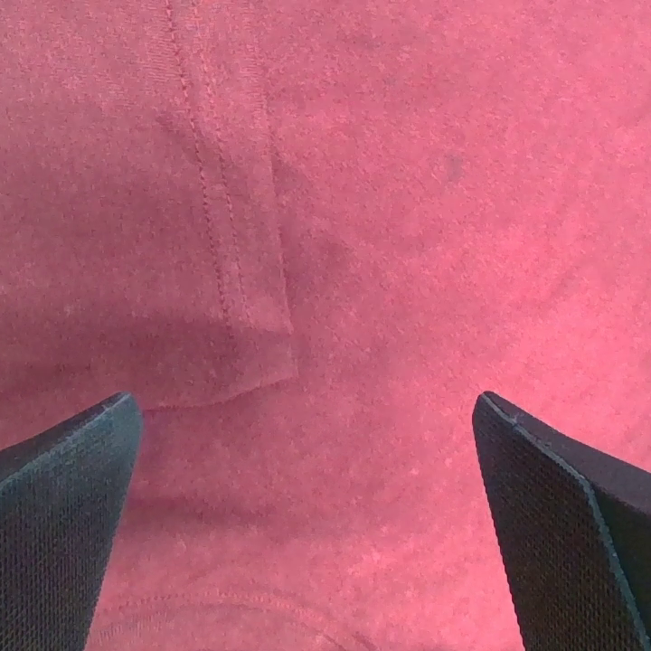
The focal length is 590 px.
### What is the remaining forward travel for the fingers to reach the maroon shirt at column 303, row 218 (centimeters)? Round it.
Around 6 cm to go.

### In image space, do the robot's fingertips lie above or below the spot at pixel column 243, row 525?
The robot's fingertips appear above the spot at pixel column 243, row 525 in the camera image.

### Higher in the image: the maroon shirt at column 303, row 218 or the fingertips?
The maroon shirt at column 303, row 218 is higher in the image.

